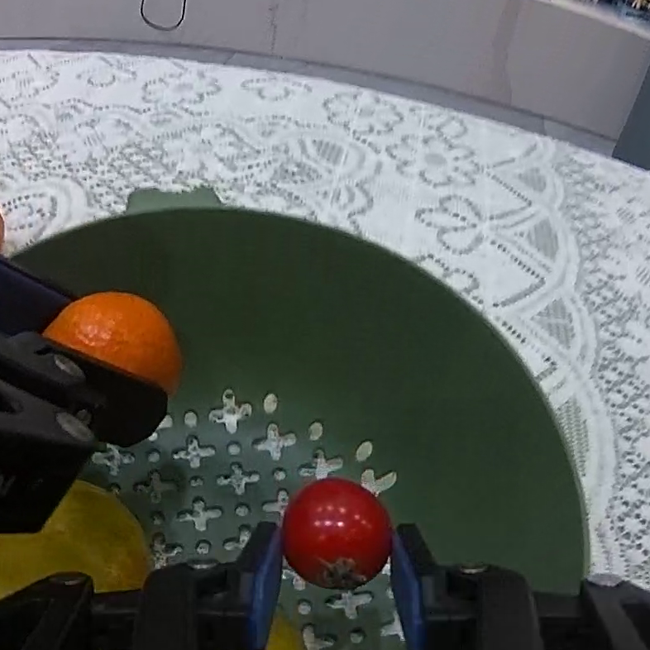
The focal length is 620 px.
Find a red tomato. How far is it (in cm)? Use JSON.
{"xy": [336, 527], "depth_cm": 14.2}
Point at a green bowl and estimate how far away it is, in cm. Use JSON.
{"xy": [327, 351], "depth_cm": 22.0}
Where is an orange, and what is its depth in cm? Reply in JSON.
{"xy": [124, 332], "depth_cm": 15.4}
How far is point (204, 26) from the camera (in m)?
1.344
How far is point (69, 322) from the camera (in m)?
0.154
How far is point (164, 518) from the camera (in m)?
0.218
